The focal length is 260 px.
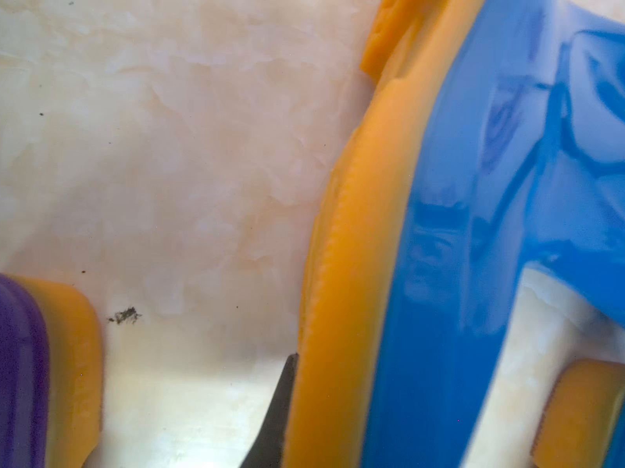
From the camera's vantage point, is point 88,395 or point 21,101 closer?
point 88,395

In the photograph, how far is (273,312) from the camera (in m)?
0.126

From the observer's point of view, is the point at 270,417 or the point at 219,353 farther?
the point at 219,353

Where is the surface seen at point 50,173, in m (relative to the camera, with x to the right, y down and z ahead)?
(-0.117, -0.026, 0.118)

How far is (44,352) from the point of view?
81mm

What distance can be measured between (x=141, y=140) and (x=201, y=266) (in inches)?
2.54

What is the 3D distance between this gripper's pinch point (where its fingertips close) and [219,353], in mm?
50

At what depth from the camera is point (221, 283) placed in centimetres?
12.4

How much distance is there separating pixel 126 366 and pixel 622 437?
20.3 cm

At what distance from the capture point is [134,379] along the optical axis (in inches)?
4.53

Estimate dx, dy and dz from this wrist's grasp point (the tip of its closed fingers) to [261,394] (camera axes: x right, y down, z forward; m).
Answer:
(-0.024, 0.020, 0.025)

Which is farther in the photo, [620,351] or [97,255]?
[620,351]

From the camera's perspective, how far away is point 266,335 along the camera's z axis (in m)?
0.124

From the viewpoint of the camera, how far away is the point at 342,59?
147 mm

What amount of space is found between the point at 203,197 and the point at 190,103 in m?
0.046

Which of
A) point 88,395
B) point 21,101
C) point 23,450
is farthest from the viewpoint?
point 21,101

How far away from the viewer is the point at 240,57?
0.139 metres

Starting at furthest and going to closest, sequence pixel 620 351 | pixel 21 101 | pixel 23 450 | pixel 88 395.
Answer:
pixel 620 351
pixel 21 101
pixel 88 395
pixel 23 450

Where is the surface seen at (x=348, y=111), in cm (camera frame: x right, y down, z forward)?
(2.0, -6.3, 14.3)

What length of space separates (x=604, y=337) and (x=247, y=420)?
0.193 meters

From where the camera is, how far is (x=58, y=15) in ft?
0.421

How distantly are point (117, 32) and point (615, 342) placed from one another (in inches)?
12.07

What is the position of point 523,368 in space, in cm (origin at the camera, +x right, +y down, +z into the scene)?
(11.0, 6.5, 13.6)

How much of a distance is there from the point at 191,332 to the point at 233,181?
6.9 centimetres

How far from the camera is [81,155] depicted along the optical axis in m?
0.121

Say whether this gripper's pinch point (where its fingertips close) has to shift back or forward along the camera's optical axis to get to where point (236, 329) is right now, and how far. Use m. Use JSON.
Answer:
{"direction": "forward", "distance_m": 0.026}

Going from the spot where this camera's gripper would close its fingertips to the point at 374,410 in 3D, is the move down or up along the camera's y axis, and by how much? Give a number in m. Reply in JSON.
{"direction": "up", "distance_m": 0.017}
